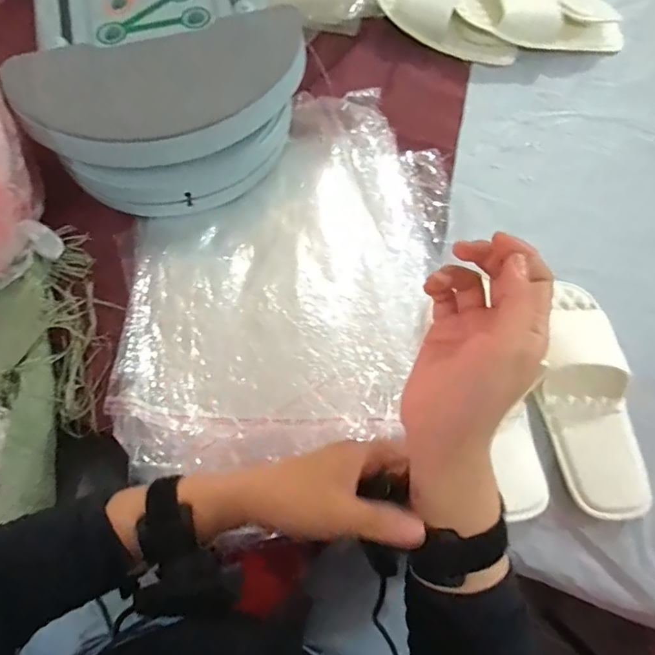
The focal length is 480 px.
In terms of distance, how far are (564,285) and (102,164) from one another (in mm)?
530

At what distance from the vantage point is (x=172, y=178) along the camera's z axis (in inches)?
20.80

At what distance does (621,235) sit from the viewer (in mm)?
611

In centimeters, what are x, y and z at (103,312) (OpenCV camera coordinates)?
(-25.0, -1.7, 52.4)

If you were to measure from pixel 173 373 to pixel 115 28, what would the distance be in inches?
17.61

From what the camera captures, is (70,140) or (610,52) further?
(610,52)

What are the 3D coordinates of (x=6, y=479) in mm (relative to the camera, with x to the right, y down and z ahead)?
(-302, 143, 437)

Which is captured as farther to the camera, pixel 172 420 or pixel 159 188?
pixel 159 188

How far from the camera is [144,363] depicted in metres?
0.46

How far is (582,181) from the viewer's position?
625mm

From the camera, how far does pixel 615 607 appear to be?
0.48 metres

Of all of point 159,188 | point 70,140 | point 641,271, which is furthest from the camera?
point 641,271

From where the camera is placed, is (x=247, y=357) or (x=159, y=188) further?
(x=159, y=188)

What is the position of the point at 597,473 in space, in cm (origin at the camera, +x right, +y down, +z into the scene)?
(26.8, 14.5, 49.0)

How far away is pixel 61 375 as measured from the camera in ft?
1.59

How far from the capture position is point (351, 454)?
1.052 ft

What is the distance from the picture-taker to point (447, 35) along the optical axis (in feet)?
2.26

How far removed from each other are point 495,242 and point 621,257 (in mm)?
407

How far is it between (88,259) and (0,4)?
44.3 cm

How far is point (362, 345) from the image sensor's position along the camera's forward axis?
489mm

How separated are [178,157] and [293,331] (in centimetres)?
22.8

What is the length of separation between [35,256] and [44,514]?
12.84 inches

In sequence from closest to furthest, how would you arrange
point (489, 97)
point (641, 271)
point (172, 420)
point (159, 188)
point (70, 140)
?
point (172, 420)
point (70, 140)
point (159, 188)
point (641, 271)
point (489, 97)
